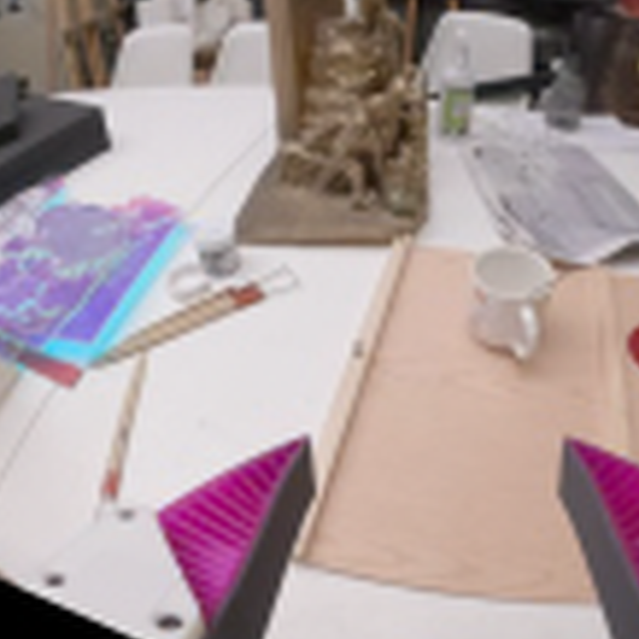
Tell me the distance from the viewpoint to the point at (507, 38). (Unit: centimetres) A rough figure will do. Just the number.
152
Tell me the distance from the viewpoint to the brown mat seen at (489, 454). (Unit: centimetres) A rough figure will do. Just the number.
45
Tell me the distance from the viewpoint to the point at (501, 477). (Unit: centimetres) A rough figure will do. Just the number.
43
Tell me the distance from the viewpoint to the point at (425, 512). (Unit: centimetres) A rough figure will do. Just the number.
42
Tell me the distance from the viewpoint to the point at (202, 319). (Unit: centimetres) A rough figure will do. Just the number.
62
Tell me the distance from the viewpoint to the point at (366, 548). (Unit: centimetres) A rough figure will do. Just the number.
40
